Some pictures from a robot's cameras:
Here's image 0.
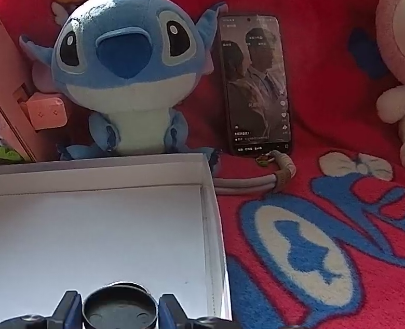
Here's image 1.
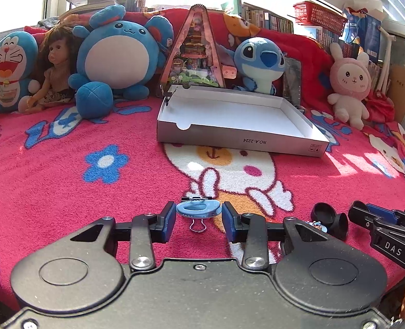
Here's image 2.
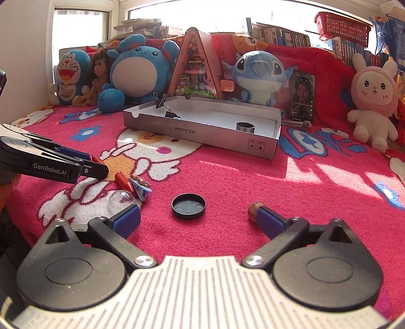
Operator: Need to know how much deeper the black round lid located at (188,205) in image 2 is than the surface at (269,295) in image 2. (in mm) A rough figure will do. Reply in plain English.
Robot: The black round lid located at (188,205) in image 2 is farther by 144 mm.
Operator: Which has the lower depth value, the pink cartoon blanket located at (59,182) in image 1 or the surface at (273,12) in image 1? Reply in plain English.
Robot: I'd say the pink cartoon blanket located at (59,182) in image 1.
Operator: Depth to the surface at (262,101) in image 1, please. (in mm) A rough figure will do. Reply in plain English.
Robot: Maybe 468 mm.
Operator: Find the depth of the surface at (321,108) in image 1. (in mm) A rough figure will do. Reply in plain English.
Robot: Approximately 546 mm.
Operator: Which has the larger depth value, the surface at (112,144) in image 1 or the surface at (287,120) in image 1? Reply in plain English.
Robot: Looks like the surface at (287,120) in image 1.
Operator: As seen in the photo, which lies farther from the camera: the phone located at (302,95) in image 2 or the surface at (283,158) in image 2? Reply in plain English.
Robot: I'd go with the phone located at (302,95) in image 2.
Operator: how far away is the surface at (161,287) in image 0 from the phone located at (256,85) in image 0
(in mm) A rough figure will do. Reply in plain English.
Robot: Just about 262 mm.
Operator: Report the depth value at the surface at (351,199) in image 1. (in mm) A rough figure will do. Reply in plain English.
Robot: The camera is 232 mm from the surface at (351,199) in image 1.
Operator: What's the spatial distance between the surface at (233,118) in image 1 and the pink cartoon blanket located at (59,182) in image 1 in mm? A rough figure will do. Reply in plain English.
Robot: Estimated: 332 mm.
